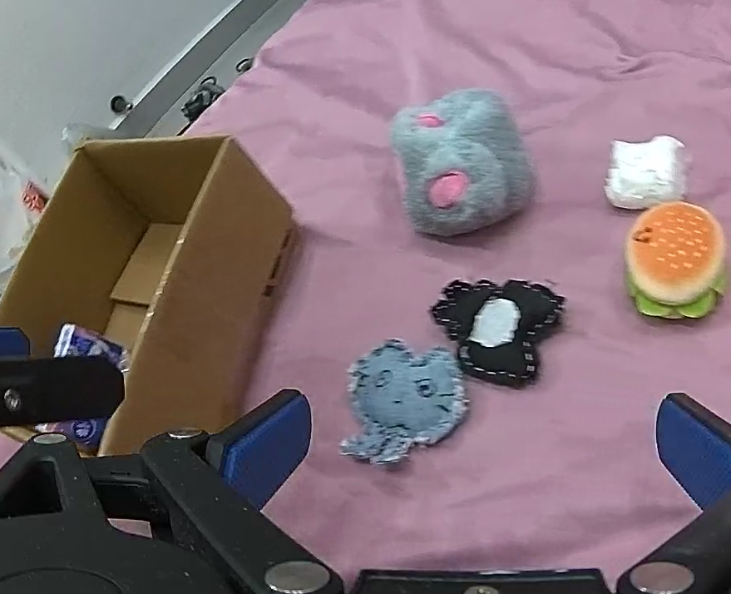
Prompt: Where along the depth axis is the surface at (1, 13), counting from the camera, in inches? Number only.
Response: 43

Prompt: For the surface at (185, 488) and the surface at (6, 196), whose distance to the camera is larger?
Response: surface at (6, 196)

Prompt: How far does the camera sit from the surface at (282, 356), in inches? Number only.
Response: 15

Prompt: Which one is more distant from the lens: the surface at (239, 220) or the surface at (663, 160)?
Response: surface at (239, 220)

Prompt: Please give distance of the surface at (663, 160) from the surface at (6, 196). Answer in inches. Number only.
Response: 57

